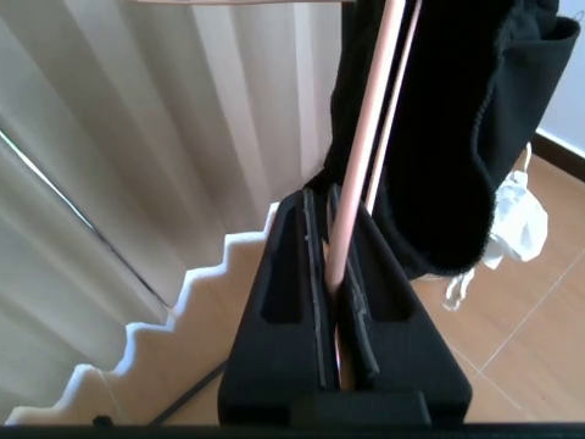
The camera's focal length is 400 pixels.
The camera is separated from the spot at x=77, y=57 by 29.1 in.
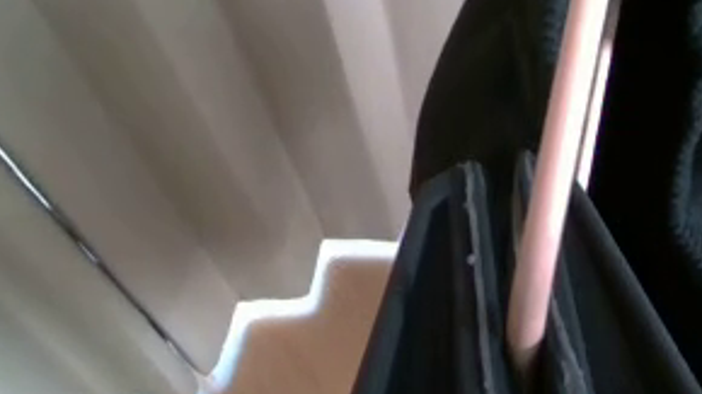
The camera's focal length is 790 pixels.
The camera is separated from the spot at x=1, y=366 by 43.1 in.
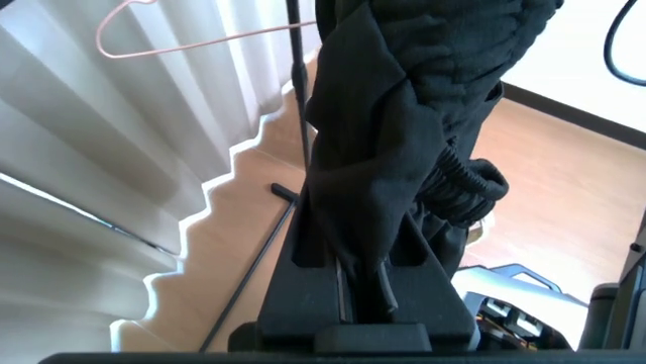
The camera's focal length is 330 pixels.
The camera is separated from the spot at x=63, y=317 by 37.3 in.
